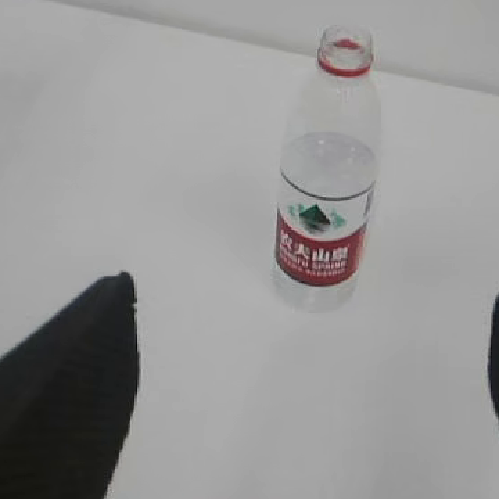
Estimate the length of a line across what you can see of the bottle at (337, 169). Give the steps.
True size: about 6.1 cm
Opposite edges: (280, 164), (377, 173)
Size in pixels = sqrt((377 - 280)^2 + (173 - 164)^2) = 97 px
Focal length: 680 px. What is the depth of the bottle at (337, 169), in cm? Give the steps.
Distance = focal length * true size / size in pixels = 680 * 6.1 / 97 = 42.8 cm
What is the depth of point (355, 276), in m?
0.49
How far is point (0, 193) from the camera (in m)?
0.56
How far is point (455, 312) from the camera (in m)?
0.51
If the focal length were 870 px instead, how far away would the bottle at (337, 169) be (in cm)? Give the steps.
Distance = focal length * true size / size in pixels = 870 * 6.1 / 97 = 54.7 cm
